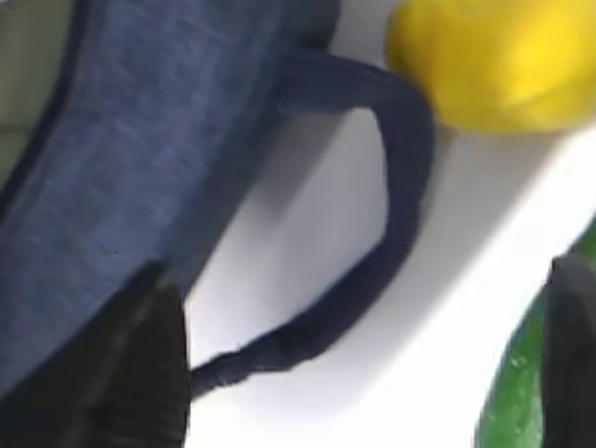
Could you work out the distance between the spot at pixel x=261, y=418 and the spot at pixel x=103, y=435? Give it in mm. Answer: Close to 313 mm.
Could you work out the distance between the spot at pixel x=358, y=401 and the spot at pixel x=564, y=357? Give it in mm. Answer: Close to 264 mm.
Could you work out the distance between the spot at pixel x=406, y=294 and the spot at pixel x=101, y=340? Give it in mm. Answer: Close to 260 mm.
